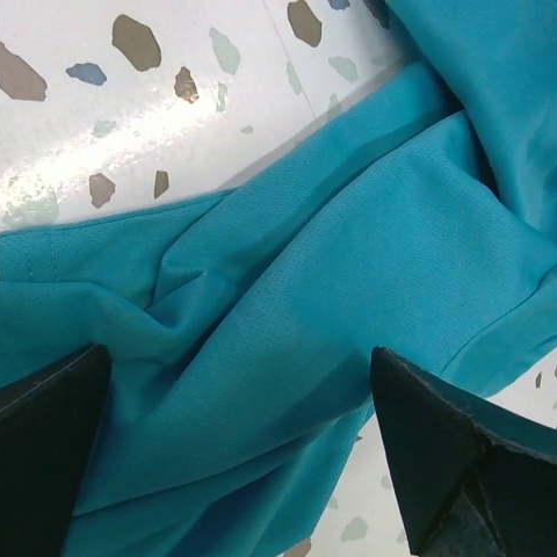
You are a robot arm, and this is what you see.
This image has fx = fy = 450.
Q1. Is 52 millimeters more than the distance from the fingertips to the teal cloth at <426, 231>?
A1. no

